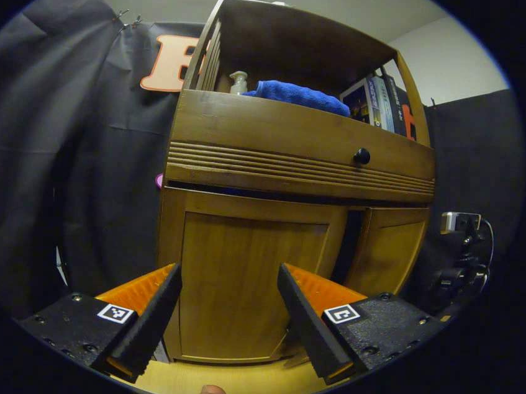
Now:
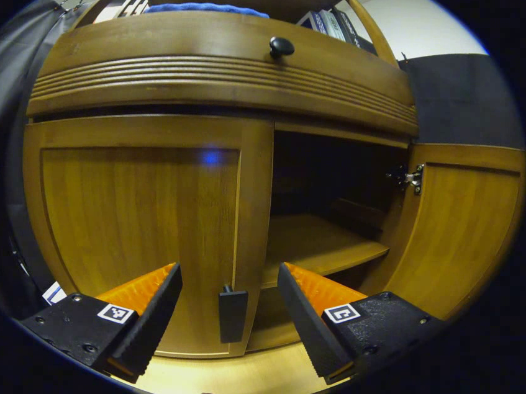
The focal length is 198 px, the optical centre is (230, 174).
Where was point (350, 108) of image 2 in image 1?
[391, 193]
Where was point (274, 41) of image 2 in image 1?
[359, 152]
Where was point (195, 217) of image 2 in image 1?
[294, 264]
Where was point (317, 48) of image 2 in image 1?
[380, 147]
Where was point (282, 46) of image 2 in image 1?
[363, 156]
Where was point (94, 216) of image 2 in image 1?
[224, 263]
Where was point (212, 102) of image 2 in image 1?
[319, 195]
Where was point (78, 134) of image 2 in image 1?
[225, 207]
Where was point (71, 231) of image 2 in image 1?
[197, 273]
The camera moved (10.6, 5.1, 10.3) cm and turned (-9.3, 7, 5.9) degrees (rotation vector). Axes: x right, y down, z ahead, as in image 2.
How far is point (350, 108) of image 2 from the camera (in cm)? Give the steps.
Match in image 1: (391, 193)
Lens distortion: too large to triangulate
Depth by eye ≈ 18.3 cm
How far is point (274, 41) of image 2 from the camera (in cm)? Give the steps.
Match in image 1: (359, 152)
Lens distortion: too large to triangulate
Depth by eye ≈ 14.9 cm
